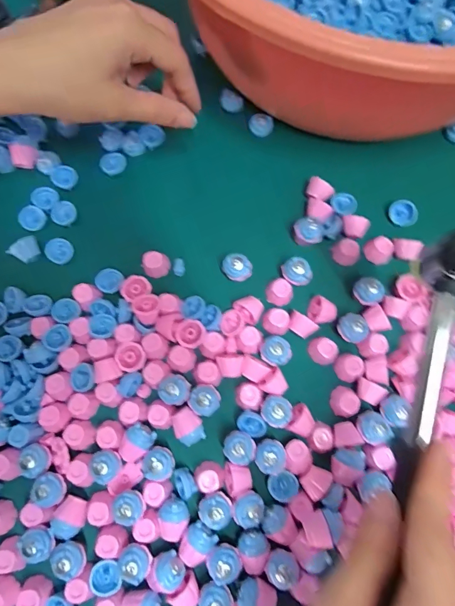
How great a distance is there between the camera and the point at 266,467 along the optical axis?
24.9cm

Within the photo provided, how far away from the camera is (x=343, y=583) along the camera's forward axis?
0.16m

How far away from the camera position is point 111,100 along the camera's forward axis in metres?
0.23

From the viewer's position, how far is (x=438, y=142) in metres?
0.33

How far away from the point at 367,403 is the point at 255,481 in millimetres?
94

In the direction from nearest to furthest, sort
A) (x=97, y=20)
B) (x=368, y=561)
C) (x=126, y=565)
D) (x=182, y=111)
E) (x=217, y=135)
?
(x=368, y=561) < (x=97, y=20) < (x=126, y=565) < (x=182, y=111) < (x=217, y=135)

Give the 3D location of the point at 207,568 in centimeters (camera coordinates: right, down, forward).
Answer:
(-1.3, 16.8, 24.3)

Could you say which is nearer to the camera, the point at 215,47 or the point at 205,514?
the point at 205,514

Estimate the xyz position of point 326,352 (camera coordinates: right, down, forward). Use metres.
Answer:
(0.071, 0.036, 0.274)

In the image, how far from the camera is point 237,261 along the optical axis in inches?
11.09

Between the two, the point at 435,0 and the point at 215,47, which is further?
the point at 435,0

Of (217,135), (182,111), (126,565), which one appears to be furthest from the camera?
(217,135)

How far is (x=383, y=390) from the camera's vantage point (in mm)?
267

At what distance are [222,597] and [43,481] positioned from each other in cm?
13.0

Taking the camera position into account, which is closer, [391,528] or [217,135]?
[391,528]

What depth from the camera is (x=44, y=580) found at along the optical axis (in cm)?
24.5

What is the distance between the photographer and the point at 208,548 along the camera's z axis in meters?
0.24

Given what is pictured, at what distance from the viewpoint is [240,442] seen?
9.86 inches

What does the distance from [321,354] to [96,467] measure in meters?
0.17

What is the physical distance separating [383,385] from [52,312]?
245 millimetres

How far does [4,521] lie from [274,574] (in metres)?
0.18

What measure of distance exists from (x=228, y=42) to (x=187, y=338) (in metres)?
0.21

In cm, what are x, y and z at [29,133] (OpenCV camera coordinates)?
(-16.5, -14.2, 32.0)
